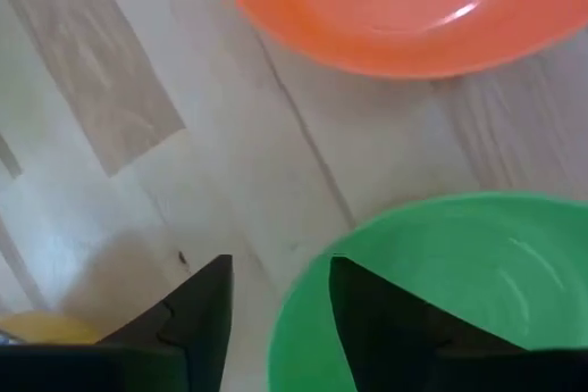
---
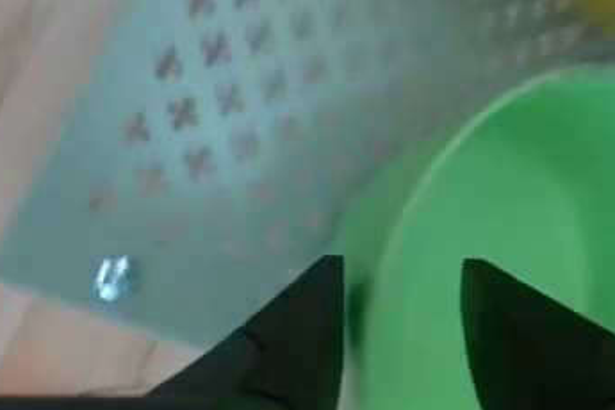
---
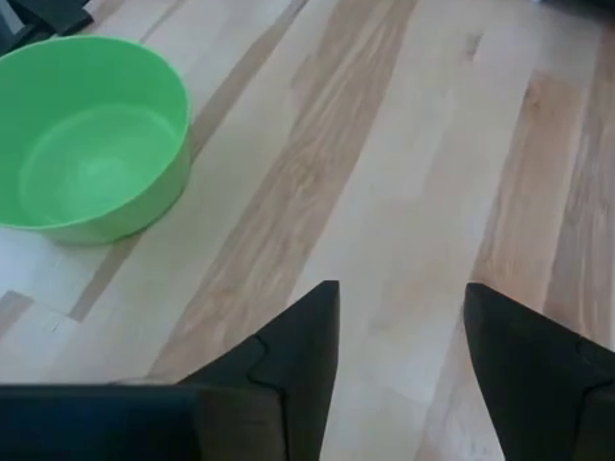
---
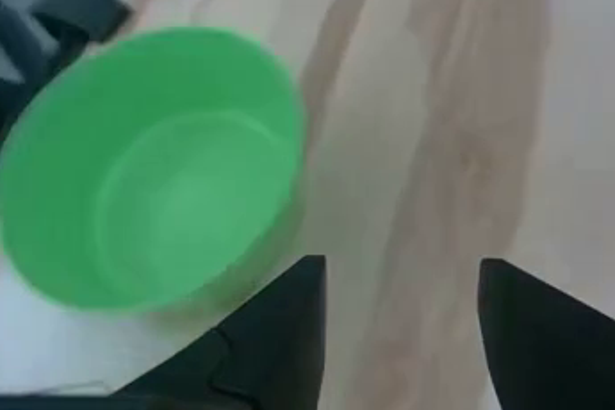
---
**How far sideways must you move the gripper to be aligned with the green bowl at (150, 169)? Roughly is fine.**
About 10cm to the left.

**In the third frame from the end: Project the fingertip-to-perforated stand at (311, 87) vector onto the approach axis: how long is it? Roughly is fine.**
Roughly 4cm ahead of the tips.

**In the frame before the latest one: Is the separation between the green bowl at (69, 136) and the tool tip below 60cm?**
yes

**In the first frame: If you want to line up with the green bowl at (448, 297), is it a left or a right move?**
That's right.

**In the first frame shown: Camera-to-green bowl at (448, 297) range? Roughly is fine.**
Roughly 13cm from the viewpoint.

